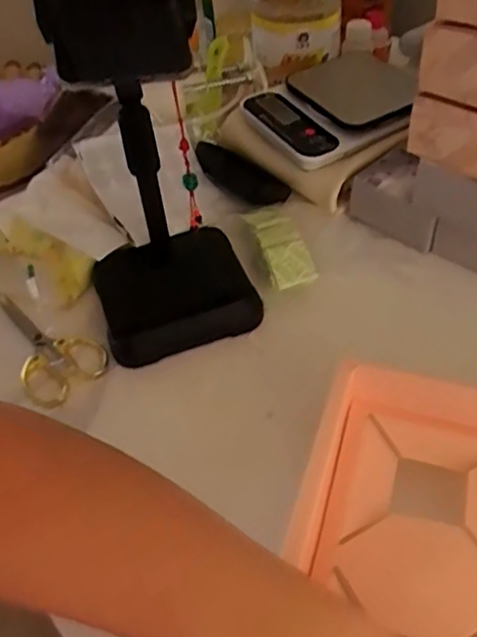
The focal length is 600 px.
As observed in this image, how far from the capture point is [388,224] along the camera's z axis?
0.536m

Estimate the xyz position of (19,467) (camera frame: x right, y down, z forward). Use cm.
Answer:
(-9.5, 6.4, 27.2)

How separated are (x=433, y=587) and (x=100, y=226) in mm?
367

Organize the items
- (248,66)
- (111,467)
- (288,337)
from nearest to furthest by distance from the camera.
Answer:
(111,467) → (288,337) → (248,66)

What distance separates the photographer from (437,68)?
40.9 cm

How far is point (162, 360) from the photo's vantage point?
47.6cm

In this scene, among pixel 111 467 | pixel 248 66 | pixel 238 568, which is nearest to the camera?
pixel 238 568

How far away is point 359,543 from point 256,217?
0.941 ft

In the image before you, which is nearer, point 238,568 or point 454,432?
point 238,568

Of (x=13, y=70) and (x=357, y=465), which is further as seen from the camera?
(x=13, y=70)

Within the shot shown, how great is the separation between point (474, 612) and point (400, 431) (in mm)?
104

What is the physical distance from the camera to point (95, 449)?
29.3cm

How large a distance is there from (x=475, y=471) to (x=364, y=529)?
7.4 centimetres

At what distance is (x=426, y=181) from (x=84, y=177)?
29.0 centimetres

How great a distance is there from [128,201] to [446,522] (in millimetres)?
351

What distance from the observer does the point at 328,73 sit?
68.2 centimetres

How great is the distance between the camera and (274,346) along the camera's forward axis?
19.11 inches

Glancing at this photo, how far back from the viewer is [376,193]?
1.721ft

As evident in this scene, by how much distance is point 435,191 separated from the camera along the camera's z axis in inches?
18.65

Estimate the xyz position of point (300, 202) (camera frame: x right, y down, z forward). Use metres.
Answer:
(0.060, -0.111, 0.564)

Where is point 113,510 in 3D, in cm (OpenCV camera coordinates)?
(-5.4, 8.2, 27.2)

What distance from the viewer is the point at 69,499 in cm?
27.1

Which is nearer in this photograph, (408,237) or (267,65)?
(408,237)
